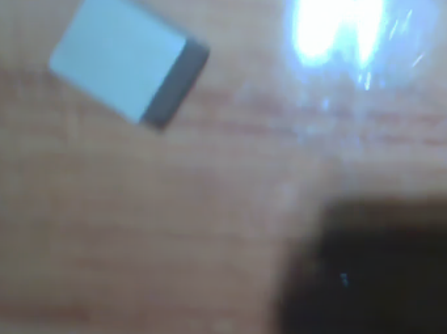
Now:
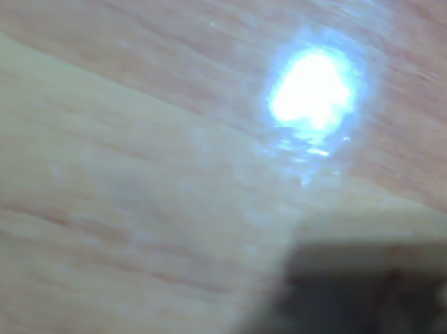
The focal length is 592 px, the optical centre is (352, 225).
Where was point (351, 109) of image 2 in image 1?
out of view
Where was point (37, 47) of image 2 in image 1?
out of view
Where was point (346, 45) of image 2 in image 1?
out of view
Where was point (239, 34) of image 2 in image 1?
out of view
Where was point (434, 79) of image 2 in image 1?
out of view
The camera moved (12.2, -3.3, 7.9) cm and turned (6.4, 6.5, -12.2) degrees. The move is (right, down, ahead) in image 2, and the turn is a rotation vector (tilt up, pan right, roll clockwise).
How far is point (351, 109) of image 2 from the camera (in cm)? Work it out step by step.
Match in image 1: out of view, so can't triangulate
Depth ≈ 33.7 cm
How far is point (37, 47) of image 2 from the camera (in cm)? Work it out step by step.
Match in image 1: out of view, so can't triangulate
Depth ≈ 32.1 cm
